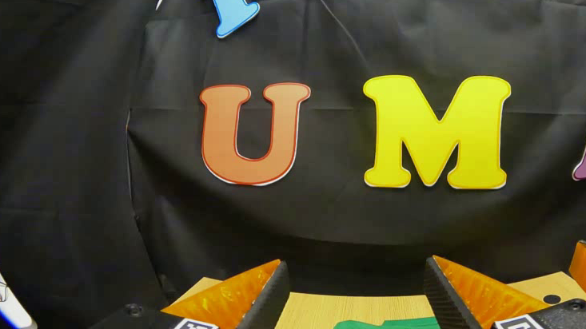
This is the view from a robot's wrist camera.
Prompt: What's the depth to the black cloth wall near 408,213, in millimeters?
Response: 475 millimeters

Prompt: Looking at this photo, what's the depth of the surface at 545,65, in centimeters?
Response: 29.7 centimeters

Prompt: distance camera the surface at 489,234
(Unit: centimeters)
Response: 41.8 centimeters

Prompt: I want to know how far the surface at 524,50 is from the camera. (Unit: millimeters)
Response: 312 millimeters

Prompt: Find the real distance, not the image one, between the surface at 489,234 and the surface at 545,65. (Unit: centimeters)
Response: 46.2 centimeters

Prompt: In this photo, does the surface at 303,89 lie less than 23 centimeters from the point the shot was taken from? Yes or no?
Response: No

